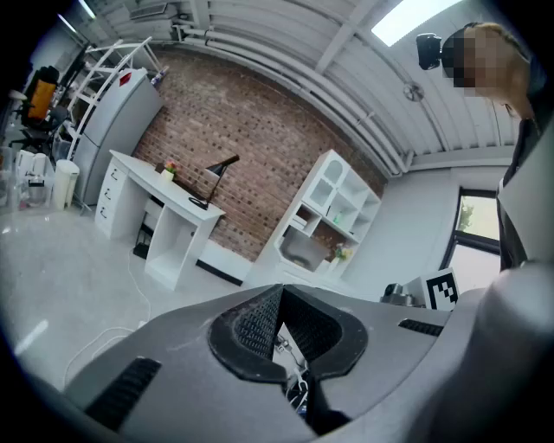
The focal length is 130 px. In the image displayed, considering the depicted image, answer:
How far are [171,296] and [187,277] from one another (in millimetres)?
312

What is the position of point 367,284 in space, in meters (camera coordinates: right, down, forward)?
(1.016, 0.734, 1.270)

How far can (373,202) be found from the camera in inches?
59.59

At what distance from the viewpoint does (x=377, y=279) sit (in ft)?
3.932

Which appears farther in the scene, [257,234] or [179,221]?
[257,234]

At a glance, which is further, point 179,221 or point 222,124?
point 222,124

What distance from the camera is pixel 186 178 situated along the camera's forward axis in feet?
4.020

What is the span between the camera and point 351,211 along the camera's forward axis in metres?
1.461

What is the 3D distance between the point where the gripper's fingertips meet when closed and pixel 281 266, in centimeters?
83.3

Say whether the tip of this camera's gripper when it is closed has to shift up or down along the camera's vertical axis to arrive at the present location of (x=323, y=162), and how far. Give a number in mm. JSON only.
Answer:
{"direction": "up", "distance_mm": 647}

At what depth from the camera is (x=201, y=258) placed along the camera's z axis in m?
1.353

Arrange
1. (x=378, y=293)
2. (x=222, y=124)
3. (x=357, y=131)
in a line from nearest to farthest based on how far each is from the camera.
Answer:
(x=378, y=293) < (x=222, y=124) < (x=357, y=131)

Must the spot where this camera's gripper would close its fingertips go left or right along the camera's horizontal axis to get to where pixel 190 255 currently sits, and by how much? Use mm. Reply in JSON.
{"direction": "left", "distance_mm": 725}

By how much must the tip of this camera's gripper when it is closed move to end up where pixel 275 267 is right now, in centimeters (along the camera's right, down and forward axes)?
(-3.8, 28.2, 79.9)

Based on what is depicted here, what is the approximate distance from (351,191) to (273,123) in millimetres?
1298

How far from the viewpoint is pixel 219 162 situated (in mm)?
1279

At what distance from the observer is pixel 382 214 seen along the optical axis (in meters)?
1.599

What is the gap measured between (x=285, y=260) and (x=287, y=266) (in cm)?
5.0

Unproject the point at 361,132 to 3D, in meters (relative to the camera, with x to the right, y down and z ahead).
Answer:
(1.022, -1.113, 1.302)

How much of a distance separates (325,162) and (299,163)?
0.360 meters

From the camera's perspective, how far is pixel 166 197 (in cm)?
71.2

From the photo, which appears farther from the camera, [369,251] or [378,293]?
[369,251]

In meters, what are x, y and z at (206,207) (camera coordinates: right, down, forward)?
(-0.580, -0.111, 0.952)

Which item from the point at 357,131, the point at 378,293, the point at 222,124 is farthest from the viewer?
the point at 357,131

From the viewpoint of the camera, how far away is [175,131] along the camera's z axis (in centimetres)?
109.3

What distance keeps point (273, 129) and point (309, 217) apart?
111.1cm

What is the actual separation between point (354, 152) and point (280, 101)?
1.204 m
